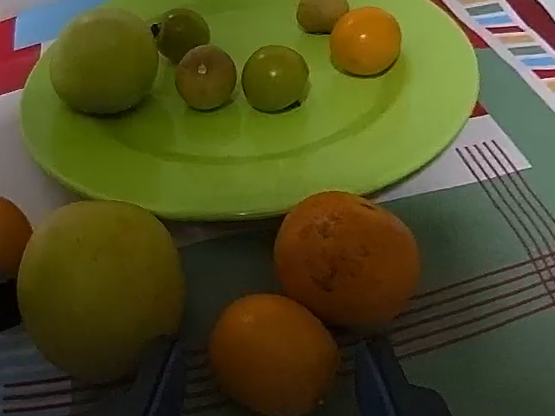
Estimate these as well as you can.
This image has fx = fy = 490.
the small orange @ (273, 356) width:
1.3 inches
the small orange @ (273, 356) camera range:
4.6 inches
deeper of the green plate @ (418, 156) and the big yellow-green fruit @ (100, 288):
the green plate
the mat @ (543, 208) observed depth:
6.8 inches
